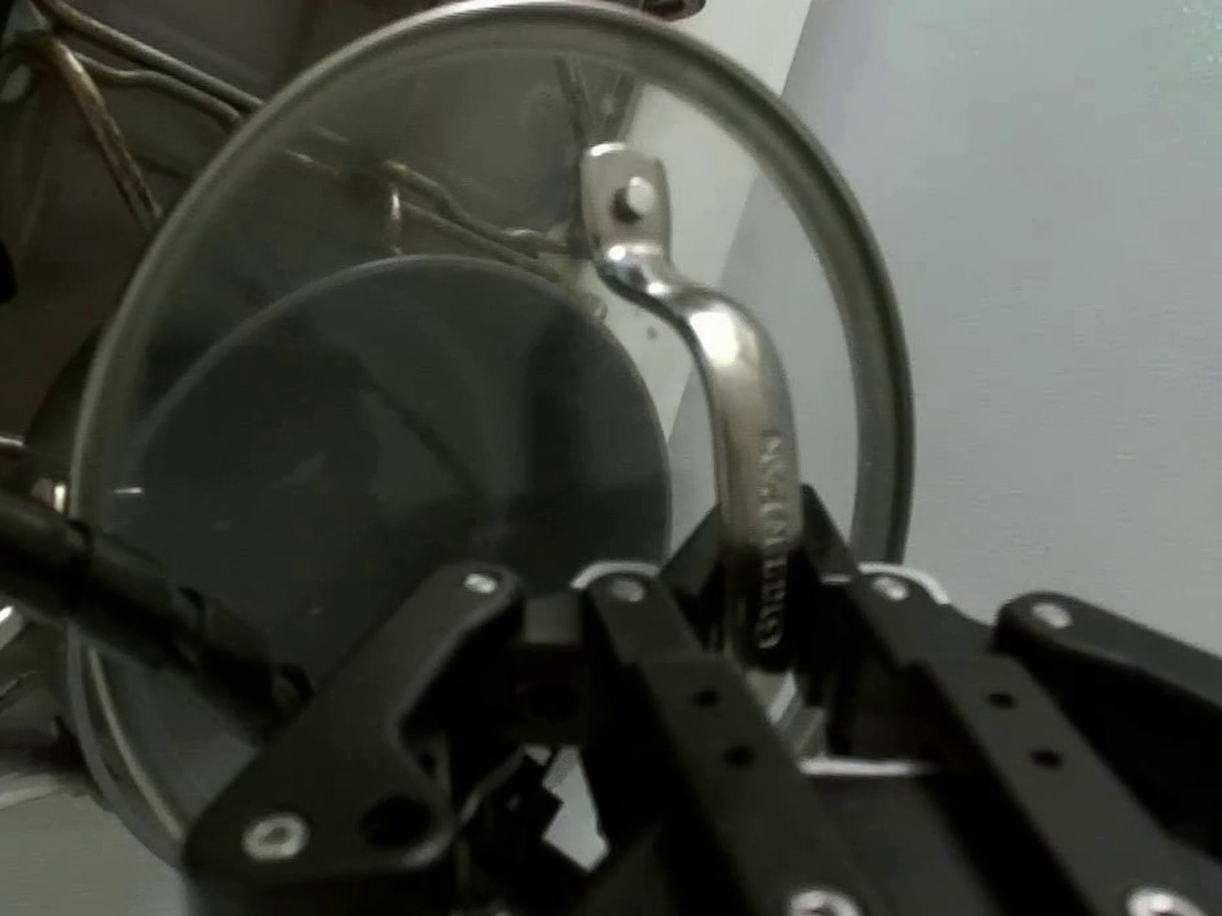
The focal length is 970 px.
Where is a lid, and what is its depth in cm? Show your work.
Location: (388, 403)
Endpoints: (83, 404), (870, 241)
Size in the image = √((870 − 83)² + (404 − 241)²) = 804 px
Physical size ≈ 13.4 cm
Depth = focal length × physical size / size in the image = 970 × 13.4 / 804 = 16.2 cm
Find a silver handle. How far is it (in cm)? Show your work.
Location: (623, 178)
Endpoints: (630, 149), (786, 590)
Size in the image = √((786 − 630)² + (590 − 149)²) = 468 px
Physical size ≈ 6.8 cm
Depth = focal length × physical size / size in the image = 970 × 6.8 / 468 = 14.1 cm
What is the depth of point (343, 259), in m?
0.148
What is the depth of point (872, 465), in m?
0.197
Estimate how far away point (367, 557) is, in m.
0.159
